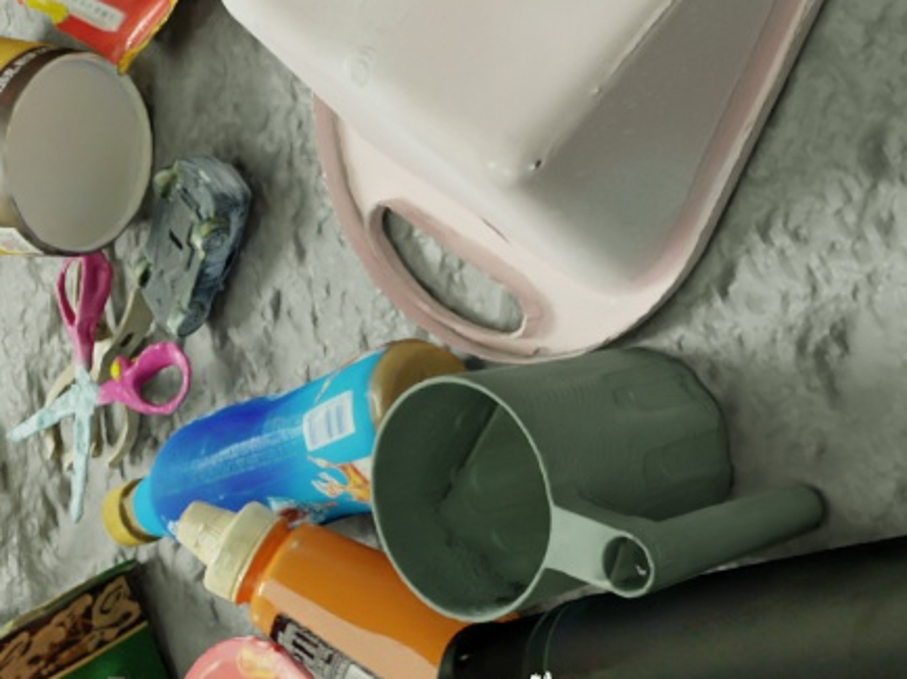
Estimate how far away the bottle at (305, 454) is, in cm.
82.1
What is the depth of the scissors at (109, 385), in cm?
90.2
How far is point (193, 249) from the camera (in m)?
0.841
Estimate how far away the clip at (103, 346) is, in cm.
93.0
